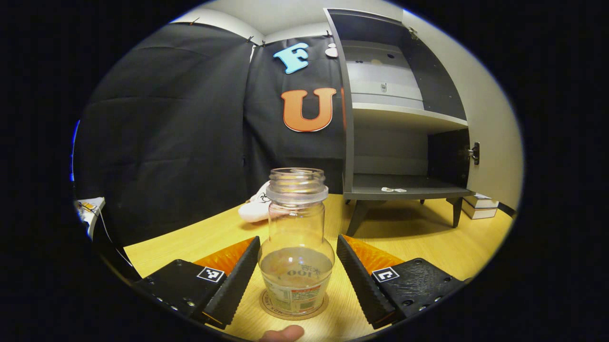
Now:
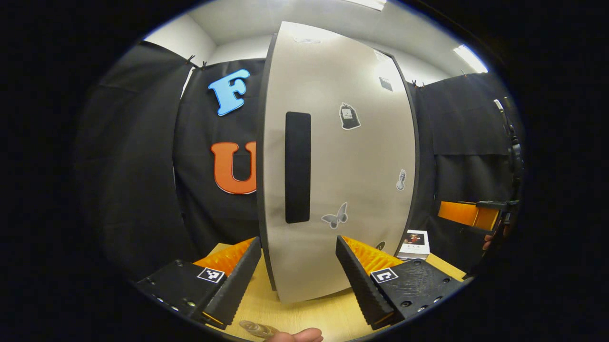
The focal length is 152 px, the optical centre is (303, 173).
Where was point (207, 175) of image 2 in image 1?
[275, 117]
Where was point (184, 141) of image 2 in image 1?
[252, 94]
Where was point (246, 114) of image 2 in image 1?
[311, 71]
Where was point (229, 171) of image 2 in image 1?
[298, 112]
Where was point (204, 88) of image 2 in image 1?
[269, 57]
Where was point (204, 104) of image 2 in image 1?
[271, 67]
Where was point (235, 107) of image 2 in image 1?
[301, 67]
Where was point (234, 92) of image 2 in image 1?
[298, 57]
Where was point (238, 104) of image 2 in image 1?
[303, 65]
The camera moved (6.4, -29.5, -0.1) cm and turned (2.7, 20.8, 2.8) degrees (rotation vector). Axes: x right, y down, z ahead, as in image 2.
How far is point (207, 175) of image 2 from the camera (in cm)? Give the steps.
In image 1: (275, 117)
Lens distortion: too large to triangulate
Estimated depth ~ 66.7 cm
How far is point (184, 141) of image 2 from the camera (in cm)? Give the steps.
In image 1: (252, 94)
Lens distortion: too large to triangulate
Estimated depth ~ 64.0 cm
